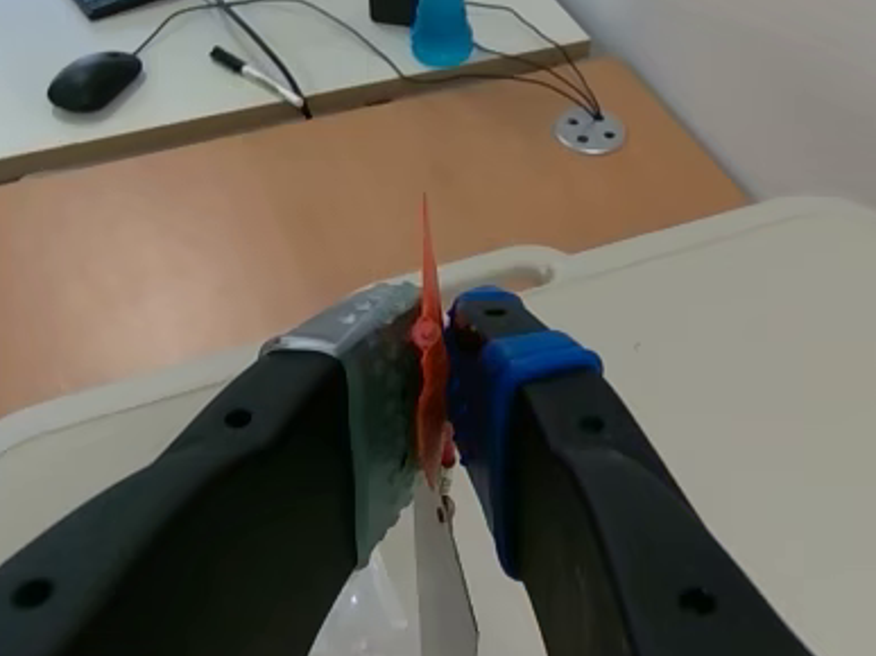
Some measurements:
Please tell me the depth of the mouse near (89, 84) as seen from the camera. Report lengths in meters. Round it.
0.89 meters.
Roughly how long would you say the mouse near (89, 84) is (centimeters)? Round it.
10 centimeters.
